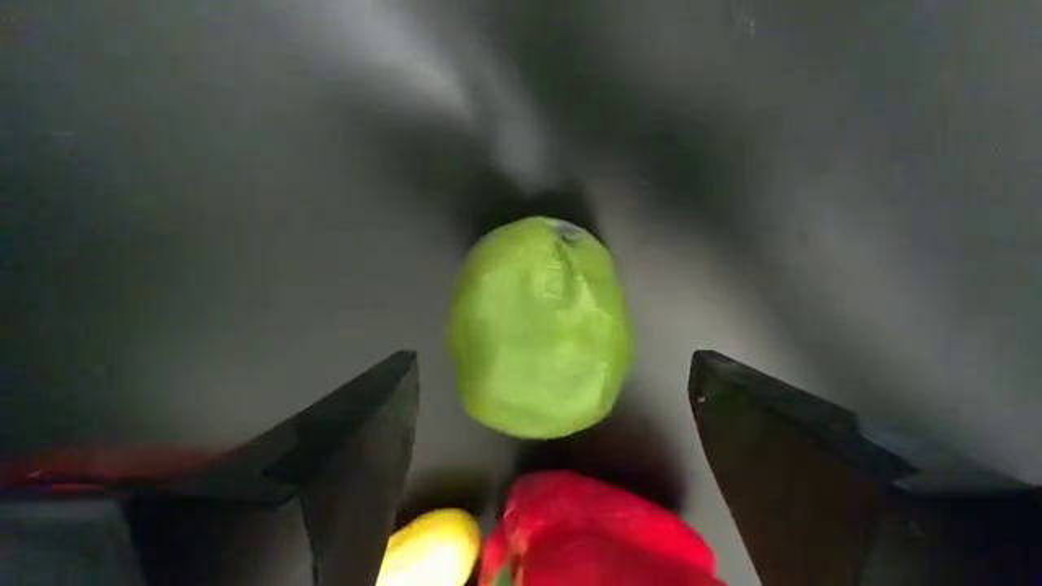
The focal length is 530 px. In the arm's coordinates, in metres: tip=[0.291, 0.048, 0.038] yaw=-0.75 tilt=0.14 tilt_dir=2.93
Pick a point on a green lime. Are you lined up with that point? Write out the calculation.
Green lime: at (541, 327)
Spot straight below the gripper: (569, 377)
Gap right in the image ≈ -0.007 m
Gap up in the image ≈ 0.010 m
Image right, in the arm's axes = (cos(yaw), sin(yaw)) = (cos(-0.75), sin(-0.75)) = (0.732, -0.682)
Image up, in the arm's axes = (-sin(yaw), cos(yaw)) = (0.682, 0.732)
Move = gap right · image right + gap up · image up = -0.007 · (0.732, -0.682) + 0.010 · (0.682, 0.732) = (0.002, 0.012) m
New position = tip + move = (0.291, 0.048) + (0.002, 0.012) = (0.293, 0.060) m
Distance to move = √(0.002² + 0.012²) = 0.012 m
Lined up (within 0.02 m)? 0.012 < 0.02, so yes
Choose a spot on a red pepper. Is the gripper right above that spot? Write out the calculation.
Red pepper: at (603, 529)
Spot straight below the gripper: (569, 377)
Gap right in the image ≈ 0.011 m
Gap up in the image ≈ -0.060 m
Image right, in the arm's axes = (cos(yaw), sin(yaw)) = (cos(-0.75), sin(-0.75)) = (0.732, -0.682)
Image up, in the arm's axes = (-sin(yaw), cos(yaw)) = (0.682, 0.732)
Move = gap right · image right + gap up · image up = 0.011 · (0.732, -0.682) + (-0.060) · (0.682, 0.732) = (-0.033, -0.051) m
New position = tip + move = (0.291, 0.048) + (-0.033, -0.051) = (0.258, -0.003) m
Distance to move = √((-0.033)² + (-0.051)²) = 0.061 m
Lined up (within 0.02 m)? 0.061 ≥ 0.02, so no
